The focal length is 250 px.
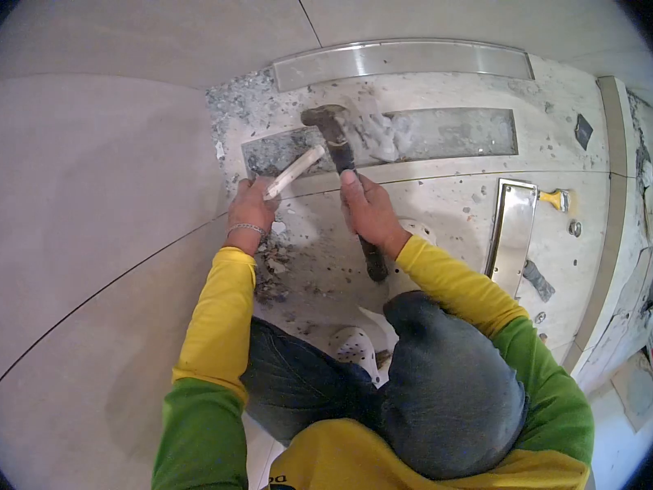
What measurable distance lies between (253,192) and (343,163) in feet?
0.550

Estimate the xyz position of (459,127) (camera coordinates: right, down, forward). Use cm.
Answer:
(28.8, -25.1, 44.7)

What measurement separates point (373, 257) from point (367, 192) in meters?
0.136

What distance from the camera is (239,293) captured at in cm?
33.0

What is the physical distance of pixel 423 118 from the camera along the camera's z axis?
462 millimetres

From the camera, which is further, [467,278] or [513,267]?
[513,267]

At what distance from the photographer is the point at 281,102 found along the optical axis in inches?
17.72

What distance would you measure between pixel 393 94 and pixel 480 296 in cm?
39.8

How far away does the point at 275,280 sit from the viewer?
602 mm

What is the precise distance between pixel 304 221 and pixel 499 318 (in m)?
0.416

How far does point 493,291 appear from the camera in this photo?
295 millimetres

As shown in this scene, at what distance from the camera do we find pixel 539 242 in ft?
1.555

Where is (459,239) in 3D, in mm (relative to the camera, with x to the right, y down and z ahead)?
(293, -13, 501)

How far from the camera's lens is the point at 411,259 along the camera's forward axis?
1.125 ft

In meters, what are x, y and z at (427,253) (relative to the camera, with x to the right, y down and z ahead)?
(0.143, 0.012, 0.339)

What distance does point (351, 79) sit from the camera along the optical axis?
16.46 inches

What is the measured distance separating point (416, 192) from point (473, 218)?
0.474ft

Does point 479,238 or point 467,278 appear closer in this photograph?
point 467,278

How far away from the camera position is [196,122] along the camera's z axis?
43.3cm

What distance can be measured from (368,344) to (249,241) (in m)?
0.412
